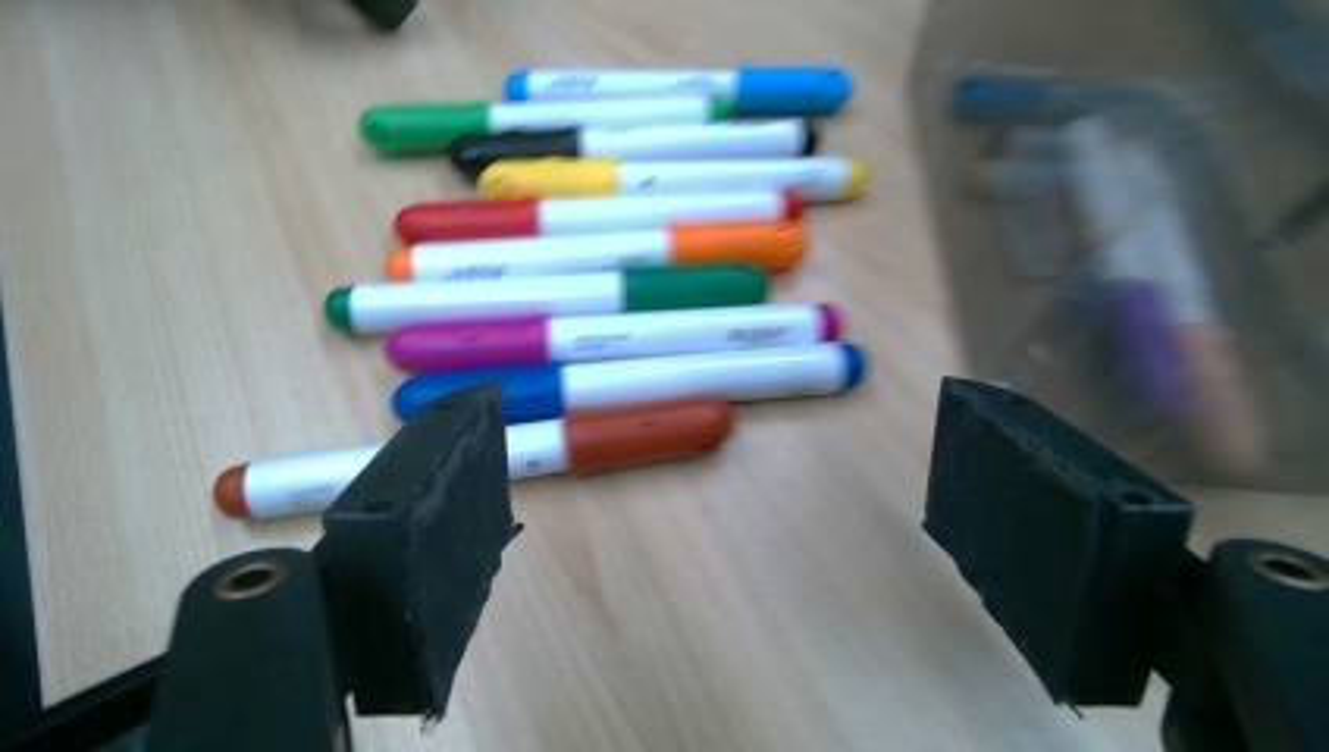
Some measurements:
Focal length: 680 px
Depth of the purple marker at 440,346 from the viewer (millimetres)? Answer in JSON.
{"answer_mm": 192}

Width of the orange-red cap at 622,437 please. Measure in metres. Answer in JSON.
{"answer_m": 0.015}

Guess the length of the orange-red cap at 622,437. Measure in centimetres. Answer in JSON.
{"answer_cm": 4.4}

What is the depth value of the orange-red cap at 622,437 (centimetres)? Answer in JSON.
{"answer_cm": 18.3}

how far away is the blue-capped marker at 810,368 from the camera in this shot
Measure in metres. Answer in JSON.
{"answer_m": 0.198}

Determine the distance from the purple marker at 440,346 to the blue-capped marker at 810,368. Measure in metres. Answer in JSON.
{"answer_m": 0.106}

